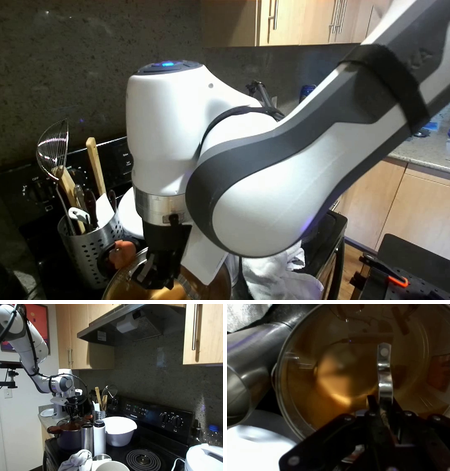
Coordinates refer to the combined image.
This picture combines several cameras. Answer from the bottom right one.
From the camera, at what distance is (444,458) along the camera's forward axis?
0.238ft

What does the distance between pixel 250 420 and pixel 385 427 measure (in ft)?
0.860

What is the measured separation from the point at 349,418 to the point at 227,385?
6.15 inches

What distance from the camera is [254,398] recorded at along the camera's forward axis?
16.4 centimetres

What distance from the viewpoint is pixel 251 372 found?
162mm

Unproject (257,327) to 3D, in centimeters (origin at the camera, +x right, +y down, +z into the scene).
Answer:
(-10.8, -8.0, 23.4)

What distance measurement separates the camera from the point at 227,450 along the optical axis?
422mm

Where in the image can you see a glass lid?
[359,368]

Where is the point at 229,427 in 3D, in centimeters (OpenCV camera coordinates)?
(-10.7, 4.0, 17.4)

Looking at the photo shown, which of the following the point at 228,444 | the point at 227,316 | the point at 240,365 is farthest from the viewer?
the point at 228,444

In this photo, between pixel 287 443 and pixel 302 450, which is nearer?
pixel 302 450

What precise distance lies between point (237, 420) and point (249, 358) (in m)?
0.063

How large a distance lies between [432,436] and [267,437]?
0.240 metres

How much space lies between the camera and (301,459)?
3.35 inches

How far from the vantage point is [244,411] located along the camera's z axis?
0.183 m

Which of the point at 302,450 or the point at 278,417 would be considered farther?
the point at 278,417

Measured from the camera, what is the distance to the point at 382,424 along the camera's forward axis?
106mm

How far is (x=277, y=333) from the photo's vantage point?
0.248 m
